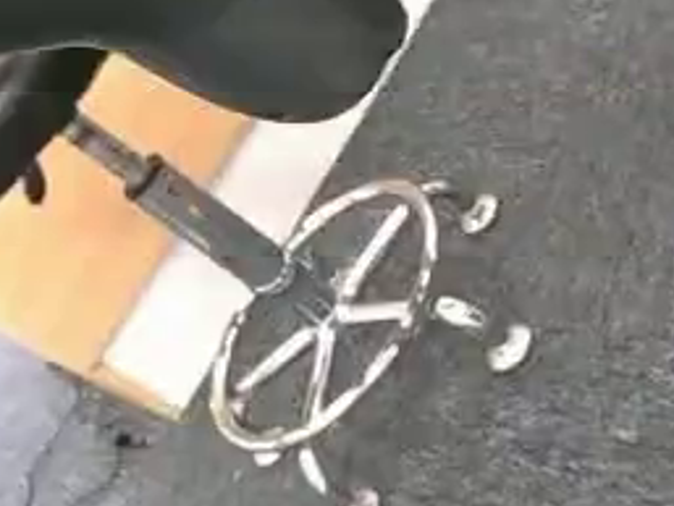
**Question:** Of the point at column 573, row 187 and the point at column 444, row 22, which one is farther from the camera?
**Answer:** point at column 444, row 22

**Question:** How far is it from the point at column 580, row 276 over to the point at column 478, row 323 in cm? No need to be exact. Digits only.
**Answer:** 10

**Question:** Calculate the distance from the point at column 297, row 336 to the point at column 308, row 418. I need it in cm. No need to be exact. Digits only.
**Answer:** 11

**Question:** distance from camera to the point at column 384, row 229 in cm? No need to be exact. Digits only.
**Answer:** 115

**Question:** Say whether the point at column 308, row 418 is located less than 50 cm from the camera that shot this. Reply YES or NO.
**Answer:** NO.

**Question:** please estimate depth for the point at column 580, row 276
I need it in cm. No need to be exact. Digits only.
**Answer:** 96

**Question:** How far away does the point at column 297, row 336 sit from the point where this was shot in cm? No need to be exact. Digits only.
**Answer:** 116

